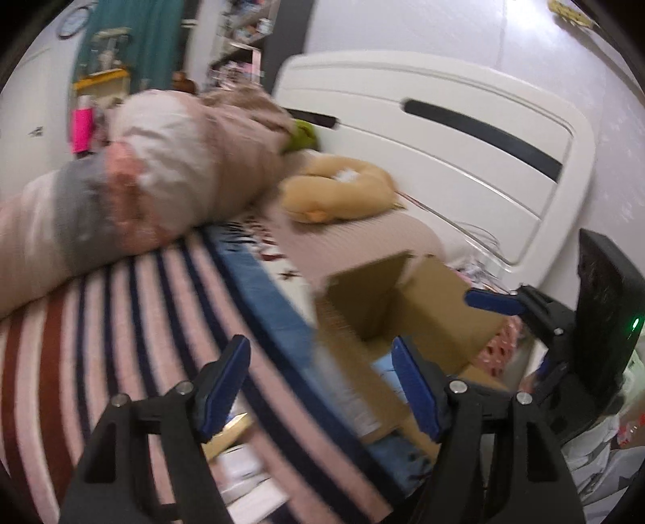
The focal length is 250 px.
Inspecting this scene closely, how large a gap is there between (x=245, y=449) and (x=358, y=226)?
0.459 meters

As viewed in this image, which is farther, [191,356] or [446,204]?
[446,204]

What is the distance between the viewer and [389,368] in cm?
32.2

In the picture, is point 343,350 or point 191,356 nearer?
point 343,350

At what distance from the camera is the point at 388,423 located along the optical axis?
20.1 centimetres

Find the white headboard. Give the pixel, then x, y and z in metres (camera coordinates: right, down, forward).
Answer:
[463, 161], at (0.398, -0.313, 0.559)

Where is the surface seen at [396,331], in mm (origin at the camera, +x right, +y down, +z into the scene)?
(118, 91, 370)

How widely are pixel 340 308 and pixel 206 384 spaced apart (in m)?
0.230

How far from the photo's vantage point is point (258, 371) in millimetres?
332

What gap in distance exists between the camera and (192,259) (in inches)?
19.81

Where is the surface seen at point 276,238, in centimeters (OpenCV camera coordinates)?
(-11.0, -8.5, 59.1)

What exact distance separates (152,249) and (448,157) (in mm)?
827

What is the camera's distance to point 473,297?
19.7 cm

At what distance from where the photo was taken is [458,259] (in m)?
0.536

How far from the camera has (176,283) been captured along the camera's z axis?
0.437m

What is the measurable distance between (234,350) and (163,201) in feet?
1.548

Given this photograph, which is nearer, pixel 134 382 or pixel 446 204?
pixel 134 382

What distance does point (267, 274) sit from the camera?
0.500 metres
